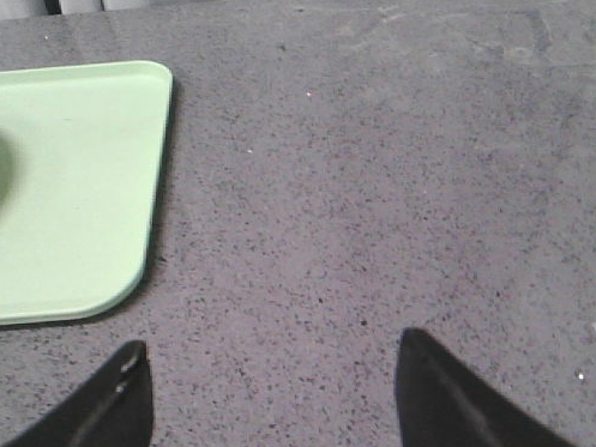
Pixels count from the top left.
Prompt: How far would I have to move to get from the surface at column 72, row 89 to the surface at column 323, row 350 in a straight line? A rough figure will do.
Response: About 0.33 m.

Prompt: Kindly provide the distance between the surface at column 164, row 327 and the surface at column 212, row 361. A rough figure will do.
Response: About 0.03 m.

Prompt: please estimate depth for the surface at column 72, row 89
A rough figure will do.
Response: About 0.49 m.

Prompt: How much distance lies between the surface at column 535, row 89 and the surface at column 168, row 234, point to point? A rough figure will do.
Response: About 0.30 m.

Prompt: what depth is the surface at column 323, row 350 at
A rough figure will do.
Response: About 0.30 m.

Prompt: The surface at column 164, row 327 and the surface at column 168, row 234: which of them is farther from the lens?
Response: The surface at column 168, row 234.

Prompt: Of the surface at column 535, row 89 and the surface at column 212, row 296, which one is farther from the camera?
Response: The surface at column 535, row 89.

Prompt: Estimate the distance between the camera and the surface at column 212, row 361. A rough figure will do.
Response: About 0.30 m.

